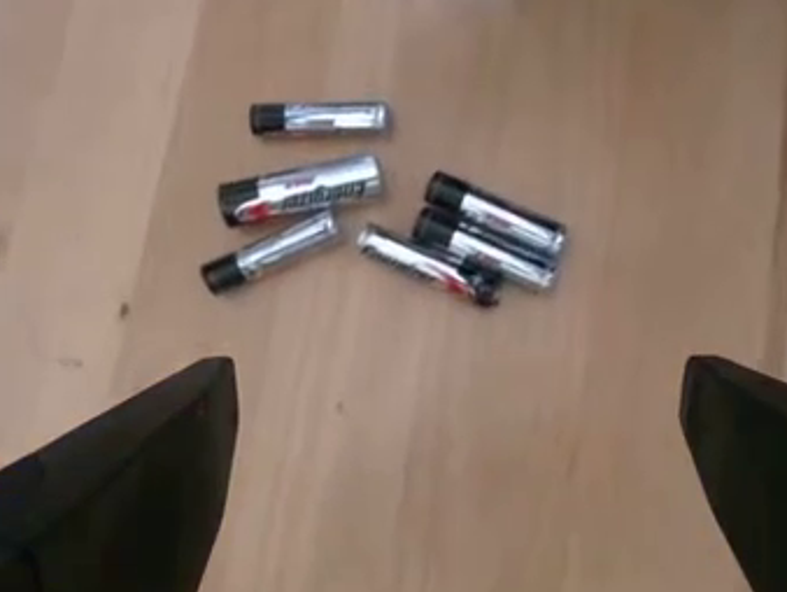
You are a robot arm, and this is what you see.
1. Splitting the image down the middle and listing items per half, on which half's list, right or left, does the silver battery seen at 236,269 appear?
Left
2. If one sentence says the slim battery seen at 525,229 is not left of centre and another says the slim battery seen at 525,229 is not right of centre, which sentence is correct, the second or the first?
The first
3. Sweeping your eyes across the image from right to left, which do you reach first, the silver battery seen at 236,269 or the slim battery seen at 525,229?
The slim battery
